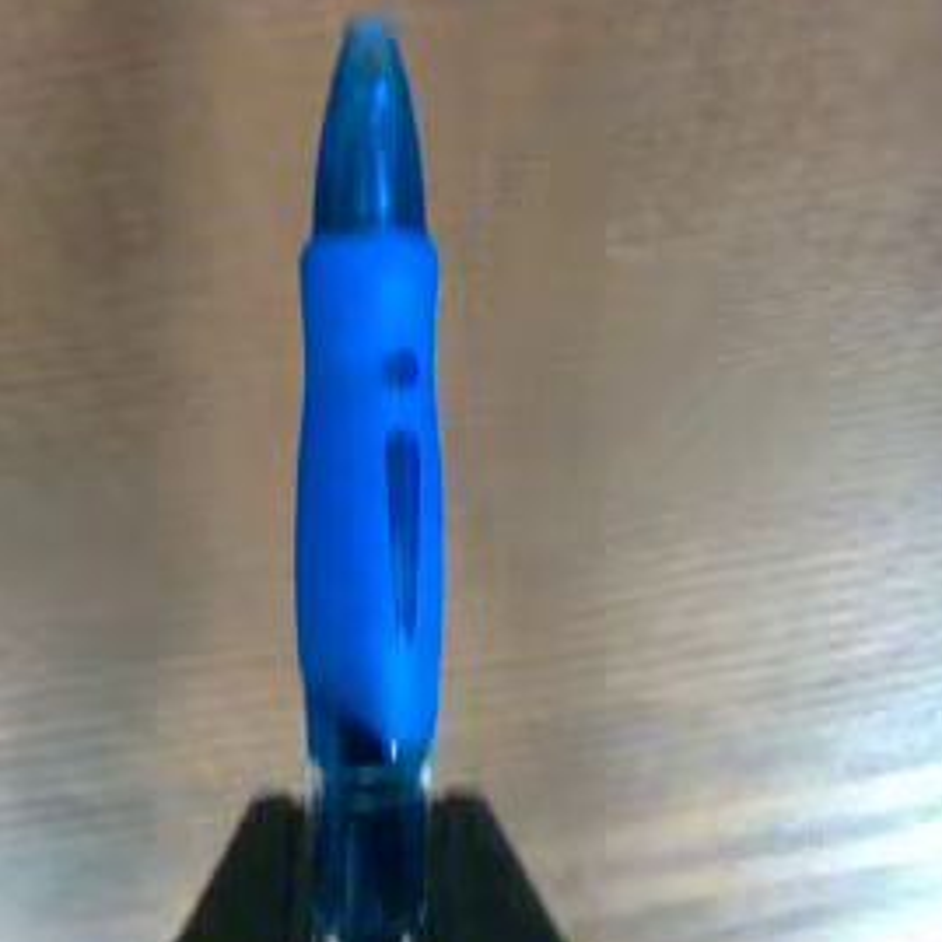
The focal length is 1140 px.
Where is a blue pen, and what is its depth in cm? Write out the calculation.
Pixel: (369, 463)
Edges: (299, 548), (442, 548)
Size in pixels = 442 − 299 = 143 px
Real size ≈ 1.1 cm
Depth = focal length × real size / size in pixels = 1140 × 1.1 / 143 = 8.8 cm
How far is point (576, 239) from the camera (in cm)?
11.6
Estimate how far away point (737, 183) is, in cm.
11.6
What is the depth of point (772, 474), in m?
0.120
